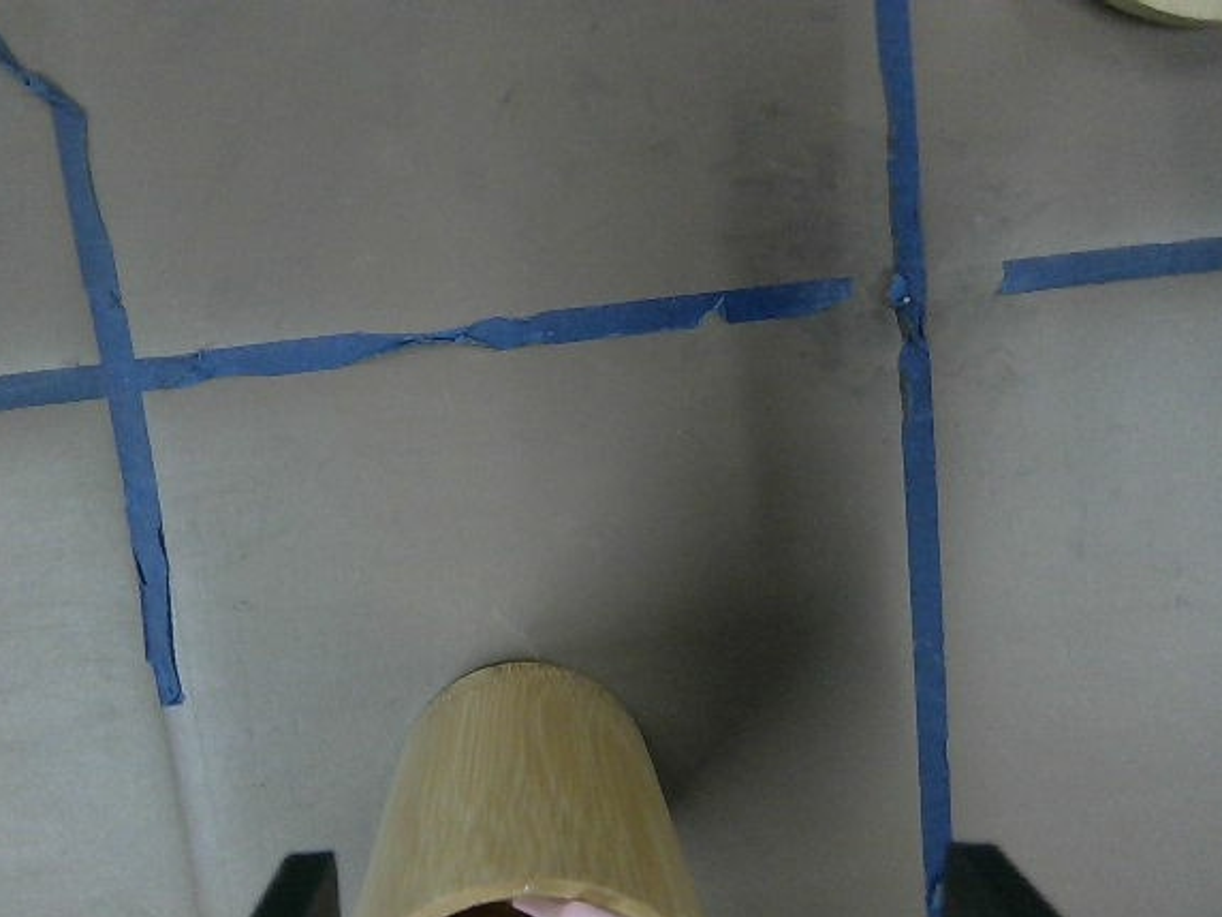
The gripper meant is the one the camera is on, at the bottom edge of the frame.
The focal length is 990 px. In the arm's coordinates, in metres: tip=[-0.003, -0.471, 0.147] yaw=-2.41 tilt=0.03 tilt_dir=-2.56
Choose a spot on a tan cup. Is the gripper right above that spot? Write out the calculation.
Tan cup: pixel (526, 791)
Where the gripper would land: (587, 651)
Gap right in the image ≈ -0.019 m
Gap up in the image ≈ -0.010 m
Image right, in the arm's axes = (cos(yaw), sin(yaw)) = (cos(-2.41), sin(-2.41)) = (-0.744, -0.668)
Image up, in the arm's axes = (-sin(yaw), cos(yaw)) = (0.668, -0.744)
Move = gap right · image right + gap up · image up = -0.019 · (-0.744, -0.668) + (-0.010) · (0.668, -0.744) = (0.007, 0.020) m
New position = tip + move = (-0.003, -0.471) + (0.007, 0.020) = (0.004, -0.451) m
Distance to move = √(0.007² + 0.020²) = 0.021 m
Lined up (within 0.02 m)? 0.021 ≥ 0.02, so no
